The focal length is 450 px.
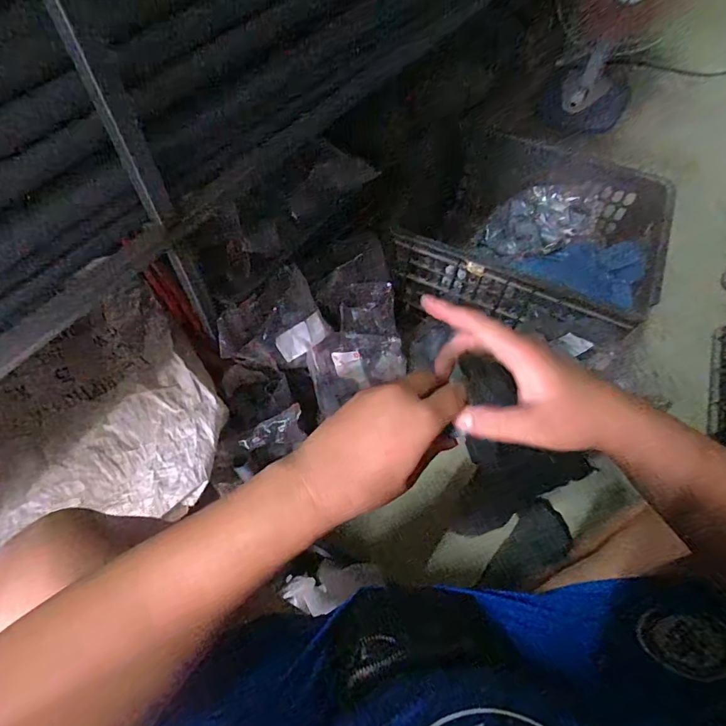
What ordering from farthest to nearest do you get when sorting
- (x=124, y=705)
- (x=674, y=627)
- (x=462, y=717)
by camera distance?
(x=674, y=627)
(x=462, y=717)
(x=124, y=705)

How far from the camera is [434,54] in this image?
83.8cm

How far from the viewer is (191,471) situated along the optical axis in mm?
612

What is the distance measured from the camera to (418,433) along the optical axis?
301 millimetres

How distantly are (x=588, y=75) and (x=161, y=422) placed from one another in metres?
1.669

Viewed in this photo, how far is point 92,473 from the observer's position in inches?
24.70

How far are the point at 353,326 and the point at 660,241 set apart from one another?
0.579 metres

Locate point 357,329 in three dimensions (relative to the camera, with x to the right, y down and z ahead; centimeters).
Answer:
(-0.9, -5.8, 78.5)

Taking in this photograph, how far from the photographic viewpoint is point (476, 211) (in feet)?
3.418

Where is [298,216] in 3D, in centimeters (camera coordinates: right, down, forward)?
(-11.0, -25.0, 77.6)

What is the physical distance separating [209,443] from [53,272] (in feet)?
0.921

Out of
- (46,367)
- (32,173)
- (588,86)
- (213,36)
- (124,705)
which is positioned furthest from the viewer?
(588,86)

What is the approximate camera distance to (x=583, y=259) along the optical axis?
92.2cm

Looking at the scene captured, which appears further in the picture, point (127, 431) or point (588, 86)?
point (588, 86)

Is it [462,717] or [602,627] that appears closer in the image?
[462,717]

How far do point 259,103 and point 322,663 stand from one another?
712 millimetres

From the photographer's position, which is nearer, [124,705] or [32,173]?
[124,705]

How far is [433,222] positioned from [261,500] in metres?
0.939

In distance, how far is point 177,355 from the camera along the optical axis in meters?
0.739

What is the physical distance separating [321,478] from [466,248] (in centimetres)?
85.8

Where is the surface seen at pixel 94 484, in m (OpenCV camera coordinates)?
(-0.368, 0.166, 0.621)

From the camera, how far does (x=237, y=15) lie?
58.8 centimetres

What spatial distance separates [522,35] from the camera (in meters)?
0.877
